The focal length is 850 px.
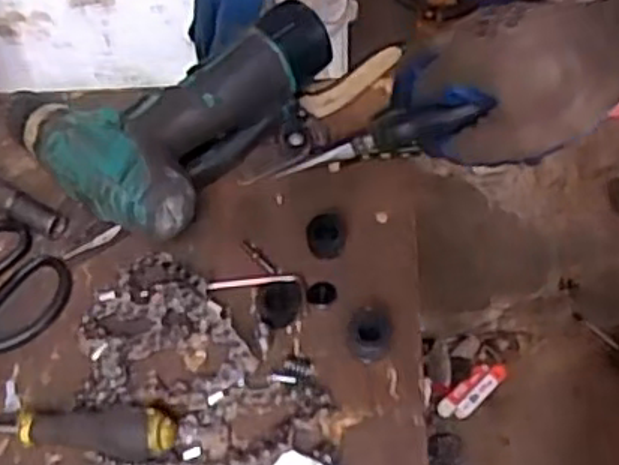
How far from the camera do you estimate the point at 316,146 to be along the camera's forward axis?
0.613 metres

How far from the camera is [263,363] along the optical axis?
1.737 ft

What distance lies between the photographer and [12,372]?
0.541 m

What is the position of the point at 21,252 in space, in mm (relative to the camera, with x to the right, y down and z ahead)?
(-200, 14, 582)

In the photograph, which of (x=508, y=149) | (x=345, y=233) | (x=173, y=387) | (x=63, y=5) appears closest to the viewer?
(x=508, y=149)

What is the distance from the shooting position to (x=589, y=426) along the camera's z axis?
1.358 metres

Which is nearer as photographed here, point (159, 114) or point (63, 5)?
point (159, 114)

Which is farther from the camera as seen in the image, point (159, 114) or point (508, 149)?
point (159, 114)

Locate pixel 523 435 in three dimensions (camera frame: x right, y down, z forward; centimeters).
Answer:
(33.9, 32.4, 136.1)

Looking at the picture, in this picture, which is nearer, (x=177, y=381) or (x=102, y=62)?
(x=177, y=381)

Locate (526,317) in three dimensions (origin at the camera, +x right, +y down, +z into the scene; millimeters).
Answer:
(359, 142, 1429)

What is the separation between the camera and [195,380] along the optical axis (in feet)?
1.707

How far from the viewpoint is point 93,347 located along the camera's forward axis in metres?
0.531

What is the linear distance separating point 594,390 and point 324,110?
37.24 inches

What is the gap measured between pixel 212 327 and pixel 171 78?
0.840ft

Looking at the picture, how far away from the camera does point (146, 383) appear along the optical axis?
52.3 centimetres

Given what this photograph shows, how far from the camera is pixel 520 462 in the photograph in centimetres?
134.5

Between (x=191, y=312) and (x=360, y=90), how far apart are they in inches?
8.44

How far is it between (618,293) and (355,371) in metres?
1.032

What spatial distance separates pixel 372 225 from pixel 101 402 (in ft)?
0.709

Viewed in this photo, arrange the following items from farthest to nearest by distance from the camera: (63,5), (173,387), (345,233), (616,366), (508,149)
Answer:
(616,366) > (63,5) > (345,233) > (173,387) > (508,149)

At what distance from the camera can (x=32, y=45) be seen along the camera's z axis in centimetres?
69.0

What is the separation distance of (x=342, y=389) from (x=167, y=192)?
0.530 feet
